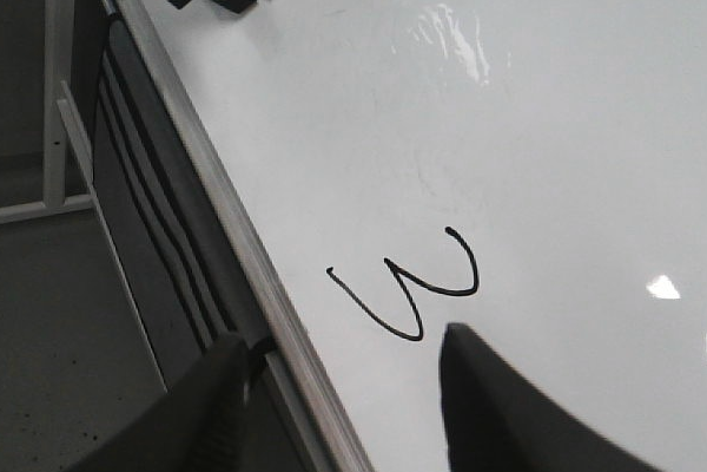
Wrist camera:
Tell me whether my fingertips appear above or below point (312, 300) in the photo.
below
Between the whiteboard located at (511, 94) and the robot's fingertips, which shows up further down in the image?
the robot's fingertips
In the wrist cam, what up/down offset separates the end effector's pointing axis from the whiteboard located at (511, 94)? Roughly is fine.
2 cm up
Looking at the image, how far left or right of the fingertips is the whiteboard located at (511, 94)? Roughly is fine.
9 cm right
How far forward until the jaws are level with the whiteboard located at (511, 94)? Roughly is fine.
21 cm
